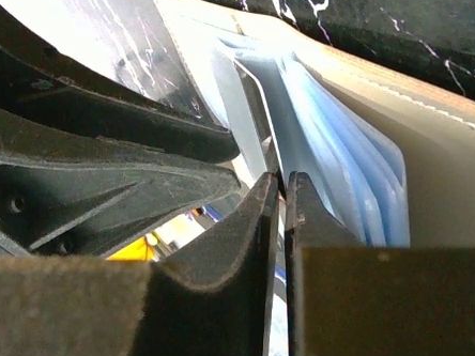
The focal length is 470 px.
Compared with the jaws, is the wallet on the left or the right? Right, as far as I can tell.
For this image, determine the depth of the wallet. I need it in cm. 10.8 centimeters or so.
